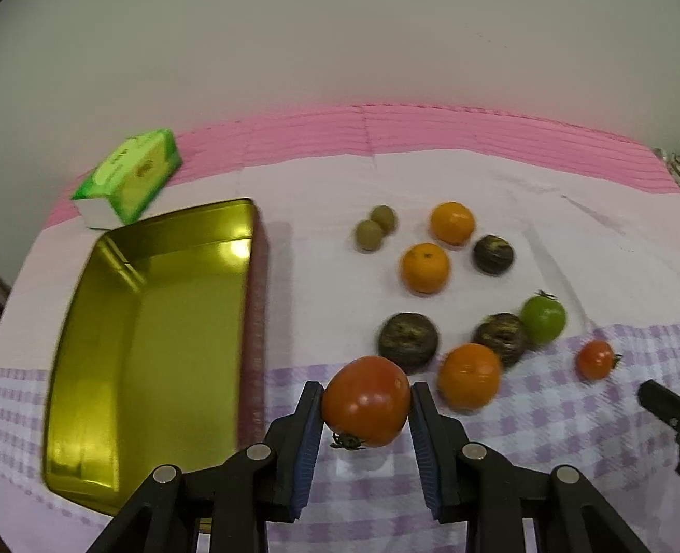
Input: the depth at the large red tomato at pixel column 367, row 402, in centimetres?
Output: Somewhere near 9.8 cm.
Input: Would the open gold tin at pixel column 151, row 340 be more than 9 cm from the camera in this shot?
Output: Yep.
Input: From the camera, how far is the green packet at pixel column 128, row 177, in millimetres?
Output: I'd say 298 mm.
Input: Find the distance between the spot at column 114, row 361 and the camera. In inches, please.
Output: 8.5 in or so.
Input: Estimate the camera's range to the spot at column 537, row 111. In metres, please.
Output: I'd estimate 0.407 m.
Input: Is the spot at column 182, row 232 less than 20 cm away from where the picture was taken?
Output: Nope.
